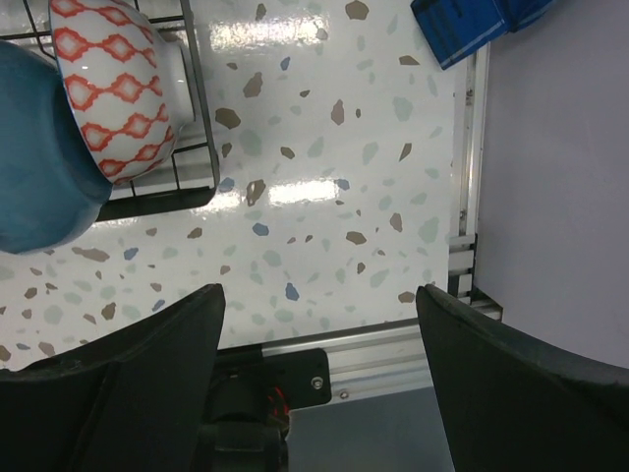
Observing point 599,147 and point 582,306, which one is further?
point 582,306

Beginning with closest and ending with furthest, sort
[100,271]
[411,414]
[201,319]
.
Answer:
[201,319] → [100,271] → [411,414]

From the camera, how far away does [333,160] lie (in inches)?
13.76

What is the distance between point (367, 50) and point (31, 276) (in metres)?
0.357

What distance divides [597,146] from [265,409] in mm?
374

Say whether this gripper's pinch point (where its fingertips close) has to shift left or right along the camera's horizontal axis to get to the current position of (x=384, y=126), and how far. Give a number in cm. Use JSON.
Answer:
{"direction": "right", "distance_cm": 5.7}

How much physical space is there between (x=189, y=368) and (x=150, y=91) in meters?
0.171

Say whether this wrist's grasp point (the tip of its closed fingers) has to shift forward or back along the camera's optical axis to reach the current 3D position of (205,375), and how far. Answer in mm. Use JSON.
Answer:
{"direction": "back", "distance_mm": 26}

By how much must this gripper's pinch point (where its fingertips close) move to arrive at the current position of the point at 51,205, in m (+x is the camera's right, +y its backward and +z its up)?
(-0.135, -0.043, 0.037)

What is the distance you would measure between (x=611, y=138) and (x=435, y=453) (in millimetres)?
428

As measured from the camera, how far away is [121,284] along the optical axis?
361 millimetres

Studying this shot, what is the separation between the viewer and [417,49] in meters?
0.326

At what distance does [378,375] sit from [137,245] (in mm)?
292

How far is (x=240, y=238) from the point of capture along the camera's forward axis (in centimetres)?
36.3

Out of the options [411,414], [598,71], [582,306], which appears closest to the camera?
[598,71]

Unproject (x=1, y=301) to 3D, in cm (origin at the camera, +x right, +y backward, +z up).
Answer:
(-29.4, -35.0, -5.4)

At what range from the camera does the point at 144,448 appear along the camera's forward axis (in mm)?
83

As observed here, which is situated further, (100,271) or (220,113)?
(100,271)

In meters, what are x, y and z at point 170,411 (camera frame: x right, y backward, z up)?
(-0.038, -0.096, -0.043)

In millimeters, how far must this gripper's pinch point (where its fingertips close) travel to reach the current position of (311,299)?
252

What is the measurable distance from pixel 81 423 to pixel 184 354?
44mm

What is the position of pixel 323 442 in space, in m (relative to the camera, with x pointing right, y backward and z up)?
(0.002, -0.466, -0.243)

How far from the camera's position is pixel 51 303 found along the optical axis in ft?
1.173

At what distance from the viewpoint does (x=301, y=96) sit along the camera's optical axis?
326 millimetres

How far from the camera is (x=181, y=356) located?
0.339 ft

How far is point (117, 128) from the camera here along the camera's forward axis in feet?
0.690

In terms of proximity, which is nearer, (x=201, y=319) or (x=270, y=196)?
(x=201, y=319)
